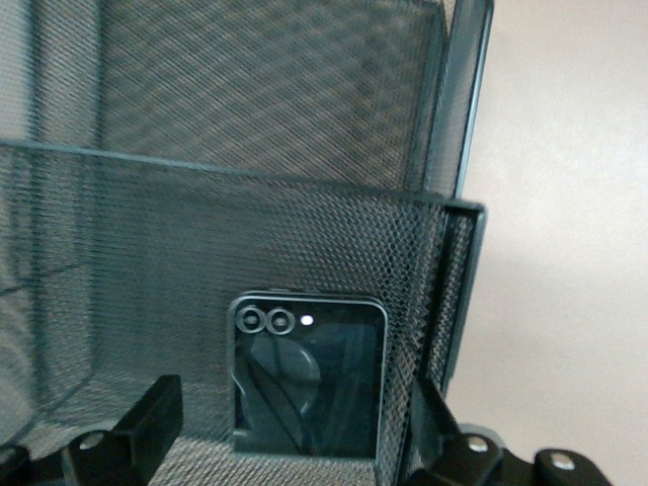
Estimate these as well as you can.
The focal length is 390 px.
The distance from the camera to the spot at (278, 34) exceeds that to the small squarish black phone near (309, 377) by 9.5 cm.
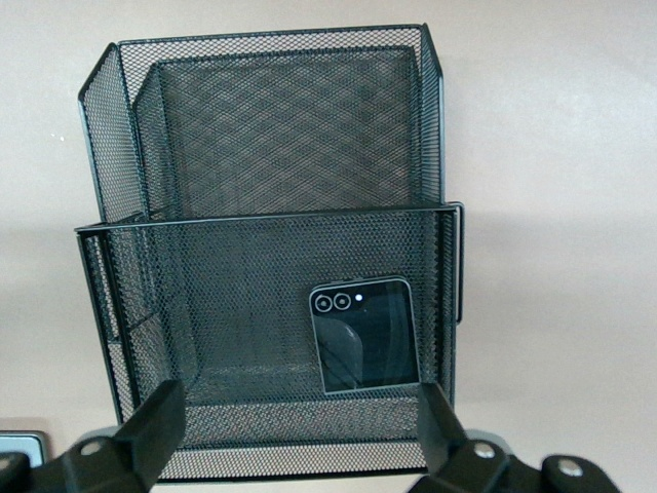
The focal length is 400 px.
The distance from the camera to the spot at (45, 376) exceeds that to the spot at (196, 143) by 5.9 cm.
